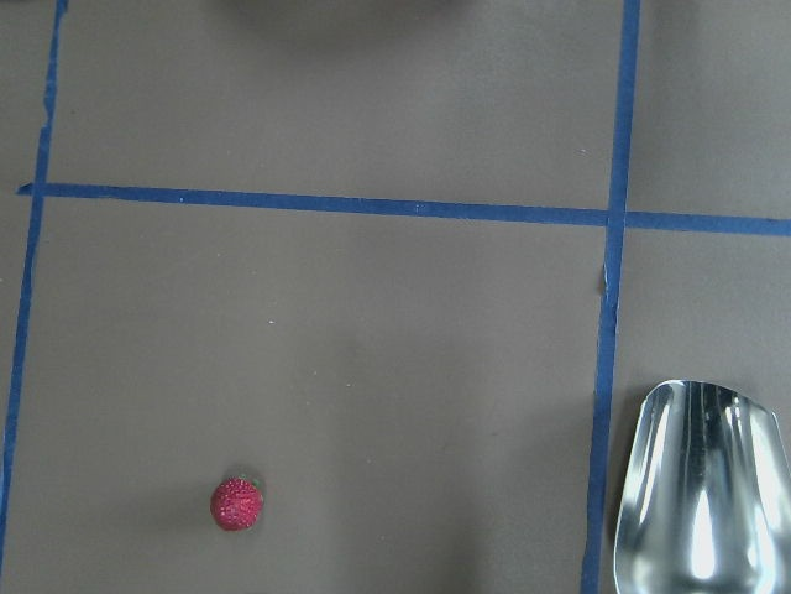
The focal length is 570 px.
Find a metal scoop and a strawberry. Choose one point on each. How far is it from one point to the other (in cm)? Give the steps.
Metal scoop: at (698, 484), depth ≈ 32.0 cm
Strawberry: at (236, 503), depth ≈ 35.2 cm
Gap in the image plane ≈ 26.9 cm
Depth gap = 35.2 - 32.0 = 3.2 cm
Distance = sqrt(gap in the image plane^2 + depth gap^2) = sqrt(26.9^2 + 3.2^2) = 27.1 cm
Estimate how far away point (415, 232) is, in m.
0.368
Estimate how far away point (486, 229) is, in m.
0.361
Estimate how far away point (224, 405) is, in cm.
38.3
